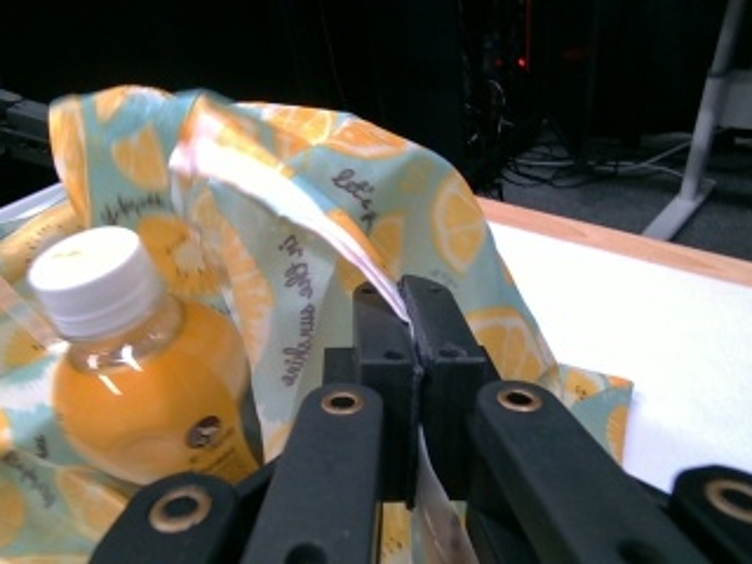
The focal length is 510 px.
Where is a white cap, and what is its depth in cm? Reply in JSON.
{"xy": [97, 285], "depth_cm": 13.1}
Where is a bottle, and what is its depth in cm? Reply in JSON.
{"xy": [151, 374], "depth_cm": 14.4}
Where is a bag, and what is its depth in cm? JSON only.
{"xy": [283, 203], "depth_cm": 11.6}
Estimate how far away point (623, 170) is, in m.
1.727
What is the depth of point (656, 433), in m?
0.253
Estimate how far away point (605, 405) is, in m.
0.262
